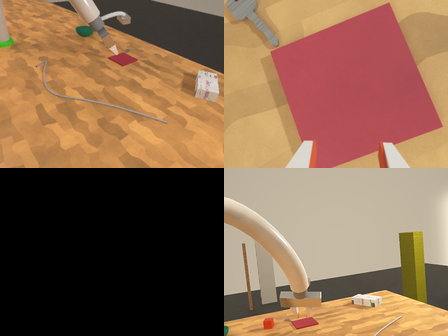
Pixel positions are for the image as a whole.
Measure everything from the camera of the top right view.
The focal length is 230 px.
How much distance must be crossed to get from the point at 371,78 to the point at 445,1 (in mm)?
73

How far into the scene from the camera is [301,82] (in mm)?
158

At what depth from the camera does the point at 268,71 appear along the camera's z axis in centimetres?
16.8

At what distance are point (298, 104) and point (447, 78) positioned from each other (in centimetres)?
10.0

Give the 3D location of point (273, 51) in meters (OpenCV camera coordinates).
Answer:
(-0.044, -0.022, 0.163)

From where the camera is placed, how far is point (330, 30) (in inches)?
6.30

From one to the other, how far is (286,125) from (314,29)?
71 mm

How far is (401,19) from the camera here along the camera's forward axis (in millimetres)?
161

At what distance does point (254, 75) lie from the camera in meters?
0.169

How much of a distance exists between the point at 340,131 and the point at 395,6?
0.308 feet

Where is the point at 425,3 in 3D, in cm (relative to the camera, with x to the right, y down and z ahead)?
(6.1, -5.5, 16.0)

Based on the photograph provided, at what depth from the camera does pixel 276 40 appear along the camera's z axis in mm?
167

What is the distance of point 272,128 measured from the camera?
163mm

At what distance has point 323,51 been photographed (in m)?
0.159
